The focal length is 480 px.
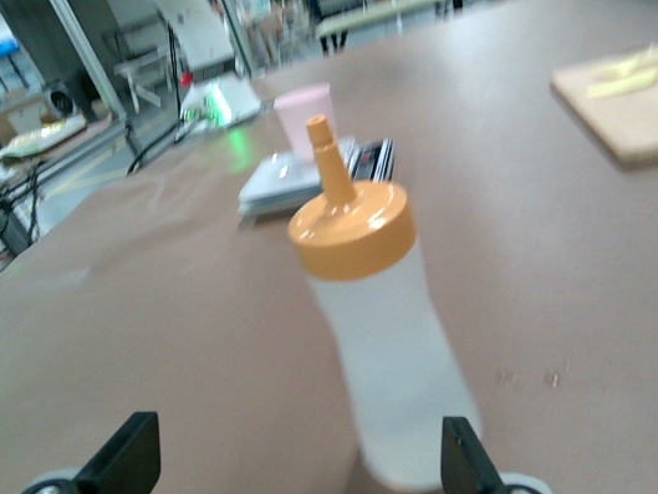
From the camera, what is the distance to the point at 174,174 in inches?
37.78

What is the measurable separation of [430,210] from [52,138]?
185.6 cm

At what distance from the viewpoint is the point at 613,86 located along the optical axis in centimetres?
61.2

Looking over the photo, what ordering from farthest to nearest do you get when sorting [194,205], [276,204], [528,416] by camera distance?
1. [194,205]
2. [276,204]
3. [528,416]

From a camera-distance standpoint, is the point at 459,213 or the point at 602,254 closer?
the point at 602,254

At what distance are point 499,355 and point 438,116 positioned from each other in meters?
0.543

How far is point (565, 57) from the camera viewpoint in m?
0.840

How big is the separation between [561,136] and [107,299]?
1.896 feet

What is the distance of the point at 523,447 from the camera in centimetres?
25.9

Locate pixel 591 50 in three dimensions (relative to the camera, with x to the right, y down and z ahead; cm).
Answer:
(46.3, -34.7, 83.5)

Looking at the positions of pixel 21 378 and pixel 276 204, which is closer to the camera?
pixel 21 378

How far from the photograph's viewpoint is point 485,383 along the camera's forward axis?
302mm

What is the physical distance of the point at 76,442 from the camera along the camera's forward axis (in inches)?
14.71

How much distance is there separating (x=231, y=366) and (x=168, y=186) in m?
0.599

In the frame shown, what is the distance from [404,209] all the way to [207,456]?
23.2cm

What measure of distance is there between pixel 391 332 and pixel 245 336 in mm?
241

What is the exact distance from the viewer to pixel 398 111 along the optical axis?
86.3 centimetres

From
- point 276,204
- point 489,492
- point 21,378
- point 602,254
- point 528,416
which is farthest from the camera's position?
point 276,204

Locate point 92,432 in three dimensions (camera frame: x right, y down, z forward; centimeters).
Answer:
(-18.6, 14.6, 37.8)

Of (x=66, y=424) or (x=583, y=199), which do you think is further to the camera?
(x=583, y=199)

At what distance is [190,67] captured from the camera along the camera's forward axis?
1.163 m

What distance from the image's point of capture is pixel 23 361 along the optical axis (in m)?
0.507

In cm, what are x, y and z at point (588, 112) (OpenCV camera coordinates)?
(31.3, -16.2, 57.2)
